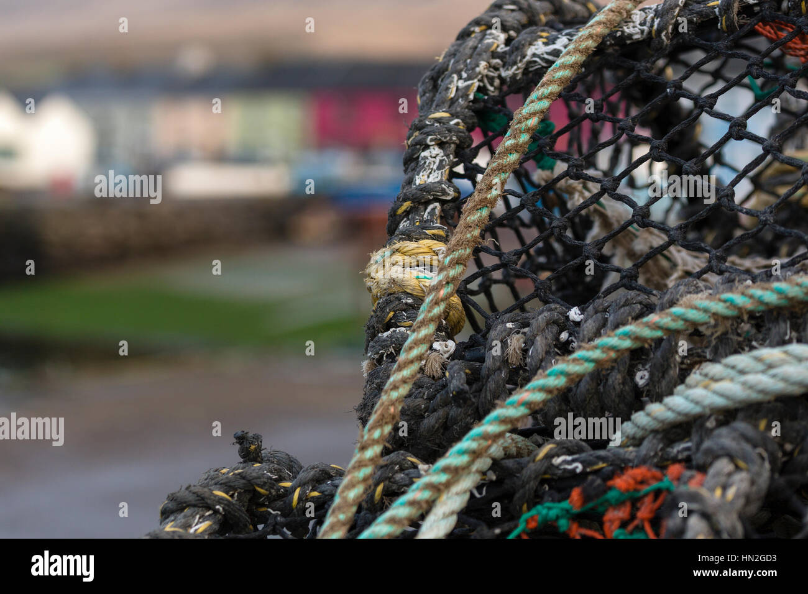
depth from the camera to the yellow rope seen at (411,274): 0.520m
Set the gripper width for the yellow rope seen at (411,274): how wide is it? 0.040m
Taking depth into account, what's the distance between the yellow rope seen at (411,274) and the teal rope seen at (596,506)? 0.141m
